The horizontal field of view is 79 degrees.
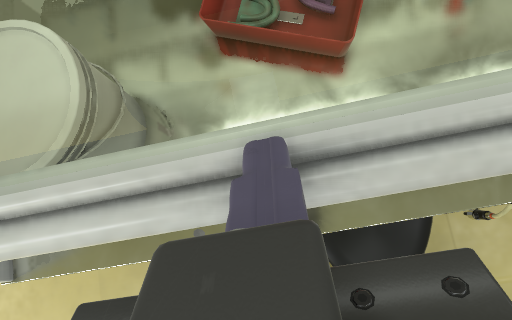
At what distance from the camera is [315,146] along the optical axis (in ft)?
0.521

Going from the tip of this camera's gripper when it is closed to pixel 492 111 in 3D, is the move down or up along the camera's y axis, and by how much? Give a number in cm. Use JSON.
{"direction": "up", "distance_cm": 2.4}

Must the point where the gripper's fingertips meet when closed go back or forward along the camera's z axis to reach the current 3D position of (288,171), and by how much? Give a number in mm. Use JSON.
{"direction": "back", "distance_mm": 36}

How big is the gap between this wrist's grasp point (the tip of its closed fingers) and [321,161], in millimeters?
30

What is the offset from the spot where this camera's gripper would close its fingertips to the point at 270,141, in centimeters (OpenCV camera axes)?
(0.0, -0.9, -1.3)

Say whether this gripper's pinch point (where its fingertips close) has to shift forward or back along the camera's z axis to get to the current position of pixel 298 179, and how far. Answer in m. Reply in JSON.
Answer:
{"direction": "back", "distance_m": 0.041}

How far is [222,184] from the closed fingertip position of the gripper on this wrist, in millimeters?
31

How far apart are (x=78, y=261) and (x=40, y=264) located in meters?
0.070

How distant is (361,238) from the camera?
2.403 ft

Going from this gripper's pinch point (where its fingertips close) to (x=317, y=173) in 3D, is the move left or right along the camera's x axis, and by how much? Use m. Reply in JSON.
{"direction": "right", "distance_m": 0.025}

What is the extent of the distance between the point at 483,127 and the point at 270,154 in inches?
4.42

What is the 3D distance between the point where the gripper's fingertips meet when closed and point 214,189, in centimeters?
3.6

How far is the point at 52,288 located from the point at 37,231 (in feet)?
5.204

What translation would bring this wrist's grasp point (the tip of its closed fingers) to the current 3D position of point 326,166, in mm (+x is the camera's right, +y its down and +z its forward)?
(30, 3, 6)

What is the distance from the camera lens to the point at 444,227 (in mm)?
1215

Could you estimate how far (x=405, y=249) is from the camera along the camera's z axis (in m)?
0.724

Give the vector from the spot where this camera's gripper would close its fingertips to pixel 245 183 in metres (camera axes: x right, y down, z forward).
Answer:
(-0.011, 0.008, -0.037)

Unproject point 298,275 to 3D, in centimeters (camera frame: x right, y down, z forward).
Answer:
(0.6, 1.7, 4.6)

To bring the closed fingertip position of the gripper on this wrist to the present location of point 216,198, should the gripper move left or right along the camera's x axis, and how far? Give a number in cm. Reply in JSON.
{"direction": "left", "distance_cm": 2.8}

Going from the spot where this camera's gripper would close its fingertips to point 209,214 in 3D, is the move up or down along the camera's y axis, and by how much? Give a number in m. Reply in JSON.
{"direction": "down", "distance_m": 0.029}
